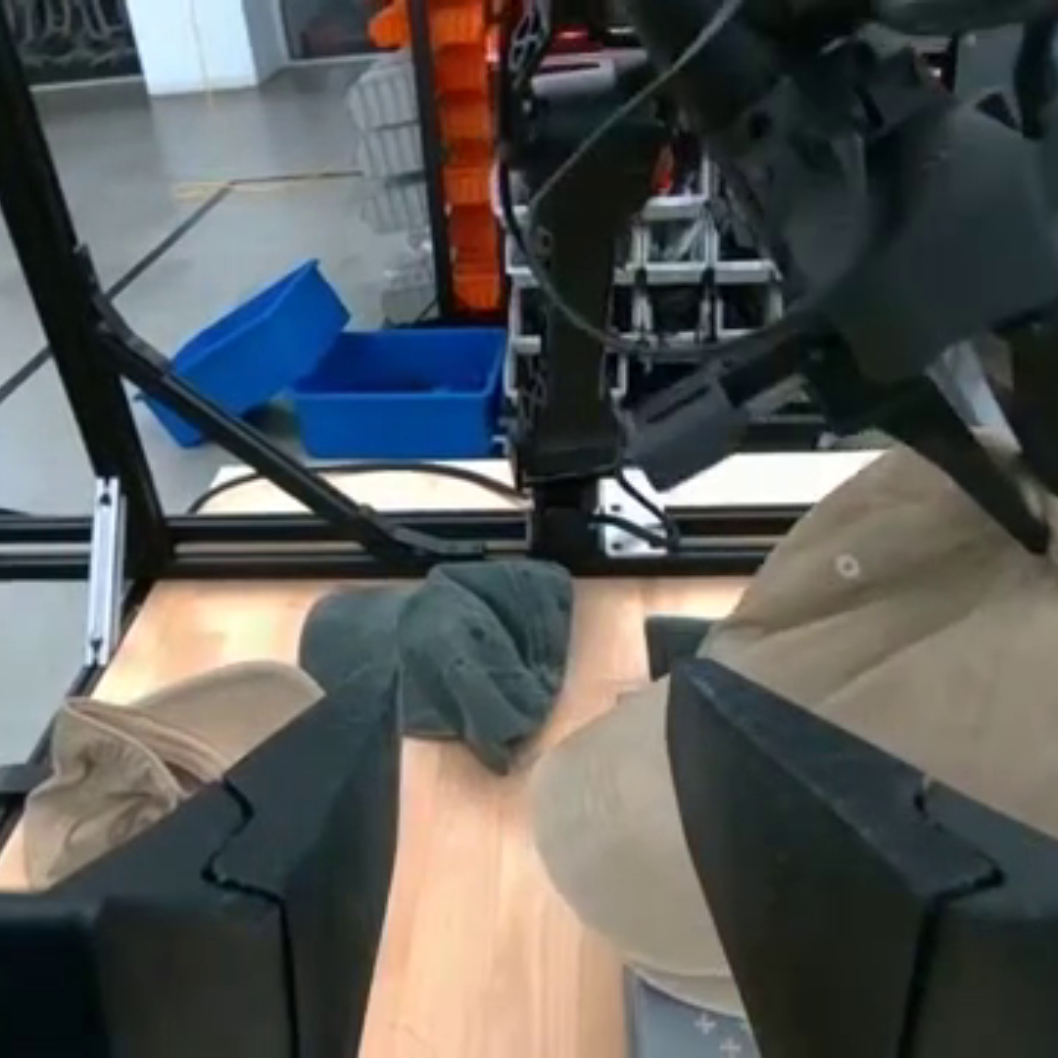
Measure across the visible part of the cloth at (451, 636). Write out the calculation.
Actual size ≈ 18.1 cm
Edges: (347, 591), (560, 683)
Size in the image = √((560 − 347)² + (683 − 591)²) = 232 px
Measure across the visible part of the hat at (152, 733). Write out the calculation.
Actual size ≈ 17.2 cm
Edges: (25, 824), (253, 662)
Size in the image = √((253 − 25)² + (824 − 662)²) = 280 px
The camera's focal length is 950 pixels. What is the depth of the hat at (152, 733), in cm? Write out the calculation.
Distance from the camera = focal length × actual size / size in the image = 950 × 17.2 / 280 = 58.4 cm
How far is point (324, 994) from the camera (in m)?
0.068
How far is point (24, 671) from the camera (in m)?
1.961
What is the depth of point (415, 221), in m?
2.798
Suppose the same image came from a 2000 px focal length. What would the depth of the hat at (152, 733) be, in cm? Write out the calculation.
Distance from the camera = focal length × actual size / size in the image = 2000 × 17.2 / 280 = 122.9 cm
